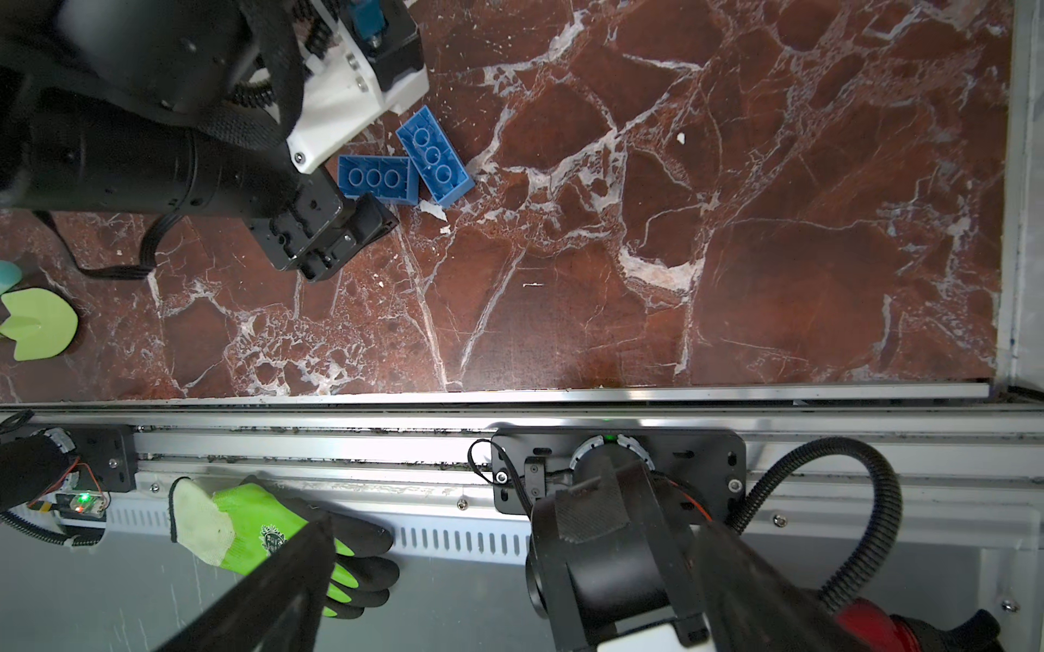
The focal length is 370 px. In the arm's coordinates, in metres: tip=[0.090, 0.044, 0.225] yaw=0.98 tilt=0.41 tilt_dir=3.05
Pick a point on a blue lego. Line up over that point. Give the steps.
Blue lego: pixel (422, 137)
Going straight down, the gripper lands at: (558, 363)
Offset right in the picture ≈ -0.109 m
Offset up in the picture ≈ 0.171 m
Picture right, in the arm's axes = (cos(yaw), sin(yaw)) = (cos(0.98), sin(0.98)) = (0.557, 0.830)
Picture up, in the arm's axes = (-sin(yaw), cos(yaw)) = (-0.830, 0.557)
Move = offset right · picture right + offset up · picture up = -0.109 · (0.557, 0.830) + 0.171 · (-0.830, 0.557) = (-0.203, 0.005) m
New position = tip + move = (0.090, 0.044) + (-0.203, 0.005) = (-0.113, 0.049) m
Distance to move = √((-0.203)² + 0.005²) = 0.203 m
Already lined up (within 0.02 m)? 0.203 ≥ 0.02, so no
